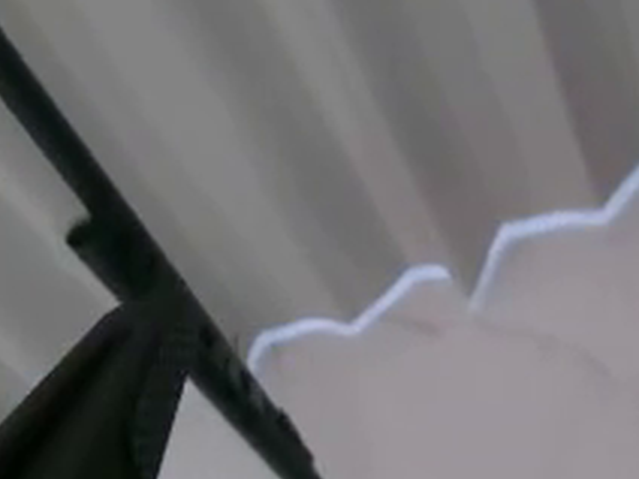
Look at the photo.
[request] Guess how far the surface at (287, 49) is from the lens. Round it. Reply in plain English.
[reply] Along the camera's viewing axis, the surface at (287, 49) is 1.25 m out.
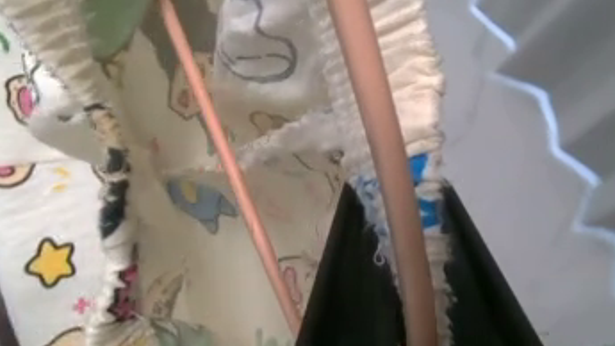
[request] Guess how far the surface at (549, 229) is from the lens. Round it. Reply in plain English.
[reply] Along the camera's viewing axis, the surface at (549, 229) is 1.28 m out.
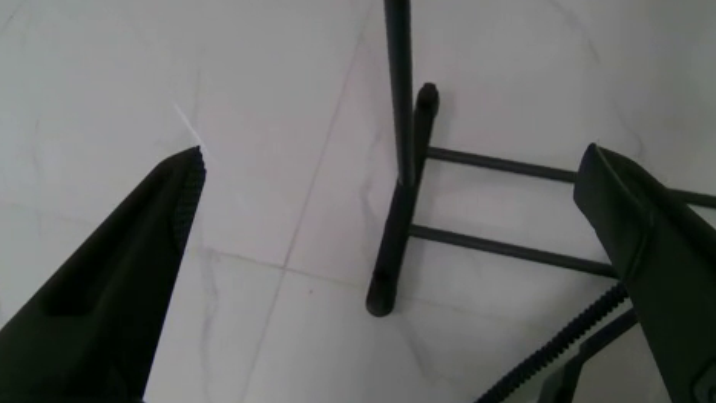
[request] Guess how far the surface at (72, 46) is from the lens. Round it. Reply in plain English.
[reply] Along the camera's viewing axis, the surface at (72, 46) is 1.01 m out.
